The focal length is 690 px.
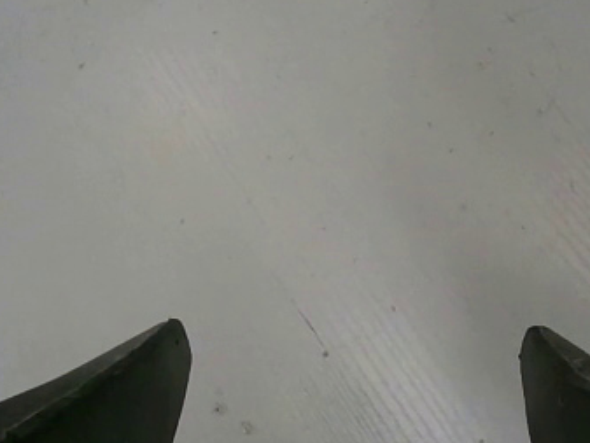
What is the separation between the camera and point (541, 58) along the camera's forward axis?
26.3 centimetres

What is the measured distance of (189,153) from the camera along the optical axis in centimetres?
32.1

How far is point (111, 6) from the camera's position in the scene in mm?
346

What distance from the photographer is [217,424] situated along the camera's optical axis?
301 mm

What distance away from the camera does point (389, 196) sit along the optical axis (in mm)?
282

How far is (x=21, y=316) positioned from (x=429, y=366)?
20.2 cm

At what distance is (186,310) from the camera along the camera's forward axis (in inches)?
12.31

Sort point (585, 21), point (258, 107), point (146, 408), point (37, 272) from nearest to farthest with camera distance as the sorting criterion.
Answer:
point (146, 408) → point (585, 21) → point (258, 107) → point (37, 272)

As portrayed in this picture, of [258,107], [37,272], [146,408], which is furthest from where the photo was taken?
[37,272]

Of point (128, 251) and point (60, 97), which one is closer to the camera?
point (128, 251)

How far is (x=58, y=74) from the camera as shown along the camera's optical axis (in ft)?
1.162

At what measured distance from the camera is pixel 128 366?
0.386 ft

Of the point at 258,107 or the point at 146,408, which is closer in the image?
the point at 146,408

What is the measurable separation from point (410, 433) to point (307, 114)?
141mm

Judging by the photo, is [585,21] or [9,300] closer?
[585,21]

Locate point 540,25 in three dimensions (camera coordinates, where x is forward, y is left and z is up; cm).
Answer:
(26.5, -9.7, 7.7)

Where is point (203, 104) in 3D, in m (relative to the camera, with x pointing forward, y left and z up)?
(0.321, 0.040, 0.052)

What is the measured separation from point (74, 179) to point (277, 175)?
4.16 inches

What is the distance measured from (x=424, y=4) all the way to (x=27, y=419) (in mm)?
241

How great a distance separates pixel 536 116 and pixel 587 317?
8.1 cm

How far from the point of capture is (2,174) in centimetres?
36.2

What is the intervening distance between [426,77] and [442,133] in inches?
0.97

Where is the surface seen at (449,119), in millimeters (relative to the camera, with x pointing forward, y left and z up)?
(275, -63, 41)
